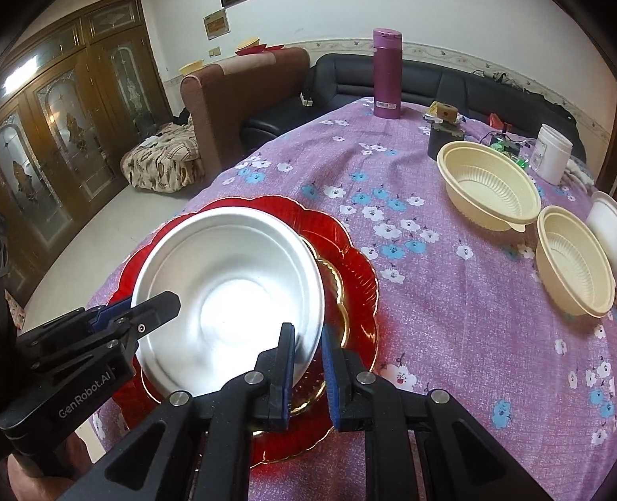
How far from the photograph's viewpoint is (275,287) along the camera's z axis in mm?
166

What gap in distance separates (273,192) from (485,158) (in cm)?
29.8

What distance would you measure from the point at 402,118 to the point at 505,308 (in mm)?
476

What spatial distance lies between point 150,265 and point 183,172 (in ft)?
5.24

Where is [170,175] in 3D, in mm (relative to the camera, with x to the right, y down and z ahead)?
(-1030, -582, 1568)

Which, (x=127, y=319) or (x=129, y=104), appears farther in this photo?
(x=129, y=104)

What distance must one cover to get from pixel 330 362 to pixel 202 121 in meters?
1.37

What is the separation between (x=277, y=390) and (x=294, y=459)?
0.09m

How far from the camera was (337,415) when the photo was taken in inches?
2.46

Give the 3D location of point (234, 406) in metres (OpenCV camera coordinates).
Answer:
(-0.022, 0.046, 0.059)

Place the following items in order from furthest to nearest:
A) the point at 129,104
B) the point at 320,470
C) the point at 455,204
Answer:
1. the point at 129,104
2. the point at 455,204
3. the point at 320,470

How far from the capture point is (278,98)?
1.38 metres

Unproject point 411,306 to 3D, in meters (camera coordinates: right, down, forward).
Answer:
(0.083, 0.044, 0.180)

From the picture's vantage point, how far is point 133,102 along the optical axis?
197.4 cm

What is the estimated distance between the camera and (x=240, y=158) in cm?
138.5

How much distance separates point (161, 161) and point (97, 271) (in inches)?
39.33

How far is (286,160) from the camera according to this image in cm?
33.3

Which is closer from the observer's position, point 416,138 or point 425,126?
point 416,138

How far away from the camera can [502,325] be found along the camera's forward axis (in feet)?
0.51

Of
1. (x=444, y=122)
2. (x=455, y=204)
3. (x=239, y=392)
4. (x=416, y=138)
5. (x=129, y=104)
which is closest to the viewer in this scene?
(x=239, y=392)

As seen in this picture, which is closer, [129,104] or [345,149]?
[345,149]

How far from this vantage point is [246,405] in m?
0.06

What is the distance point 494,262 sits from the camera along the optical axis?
0.20 metres
